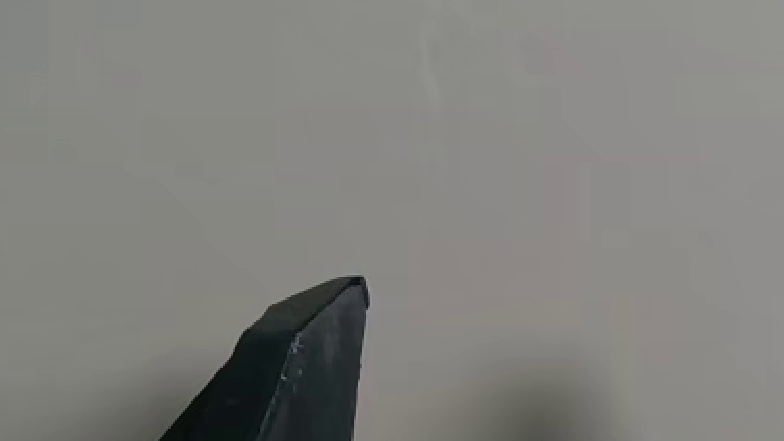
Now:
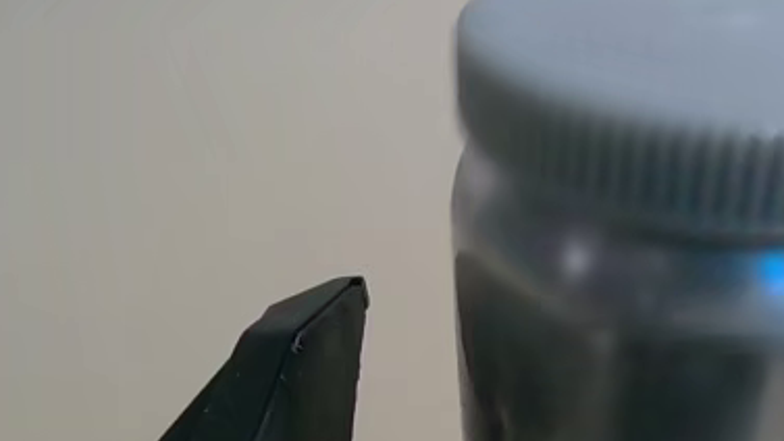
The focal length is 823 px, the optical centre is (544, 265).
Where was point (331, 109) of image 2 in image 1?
out of view
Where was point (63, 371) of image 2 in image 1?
out of view
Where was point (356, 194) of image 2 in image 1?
out of view
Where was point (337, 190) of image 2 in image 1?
out of view
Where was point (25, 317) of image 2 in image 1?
out of view
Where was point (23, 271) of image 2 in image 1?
out of view
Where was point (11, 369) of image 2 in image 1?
out of view
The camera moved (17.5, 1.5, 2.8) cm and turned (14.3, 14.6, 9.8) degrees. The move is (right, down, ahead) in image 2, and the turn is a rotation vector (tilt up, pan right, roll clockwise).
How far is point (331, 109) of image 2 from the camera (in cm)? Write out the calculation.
Match in image 1: out of view, so can't triangulate
Estimated depth ≈ 31.8 cm
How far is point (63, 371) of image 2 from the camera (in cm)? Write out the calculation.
Match in image 1: out of view, so can't triangulate
Estimated depth ≈ 19.2 cm
